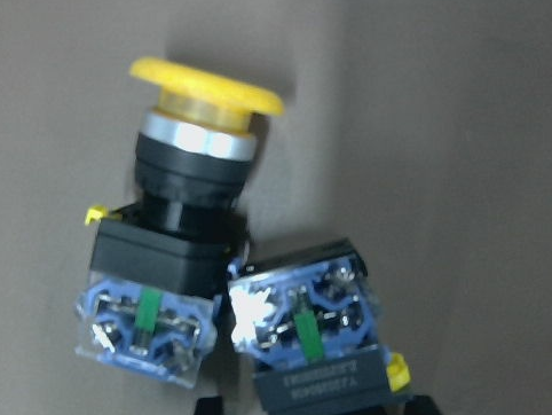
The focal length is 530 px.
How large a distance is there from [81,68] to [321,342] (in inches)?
4.12

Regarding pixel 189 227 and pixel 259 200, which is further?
pixel 259 200

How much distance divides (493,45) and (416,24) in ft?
0.072

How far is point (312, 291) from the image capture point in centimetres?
13.3

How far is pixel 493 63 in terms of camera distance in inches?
5.89

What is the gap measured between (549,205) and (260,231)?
0.083 m

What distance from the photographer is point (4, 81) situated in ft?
0.524

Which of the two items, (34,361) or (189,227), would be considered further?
(34,361)

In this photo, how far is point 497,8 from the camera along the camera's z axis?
0.148 metres

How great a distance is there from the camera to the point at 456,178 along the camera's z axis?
0.500 feet

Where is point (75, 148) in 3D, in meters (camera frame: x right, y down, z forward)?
(-0.061, -0.018, 0.160)

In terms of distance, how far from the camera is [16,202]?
0.163m

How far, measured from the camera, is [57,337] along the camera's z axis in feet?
0.547

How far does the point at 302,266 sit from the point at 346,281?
1.2 centimetres

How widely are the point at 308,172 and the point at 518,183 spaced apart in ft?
0.195

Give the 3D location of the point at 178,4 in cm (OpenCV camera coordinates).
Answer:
(-2.8, -5.8, 15.4)

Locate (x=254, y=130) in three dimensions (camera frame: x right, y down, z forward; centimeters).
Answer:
(-0.6, -2.2, 15.5)

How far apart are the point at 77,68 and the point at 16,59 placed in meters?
0.019

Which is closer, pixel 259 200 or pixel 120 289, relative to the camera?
pixel 120 289

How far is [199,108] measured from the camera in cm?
13.1

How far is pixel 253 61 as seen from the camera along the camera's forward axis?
0.506 ft
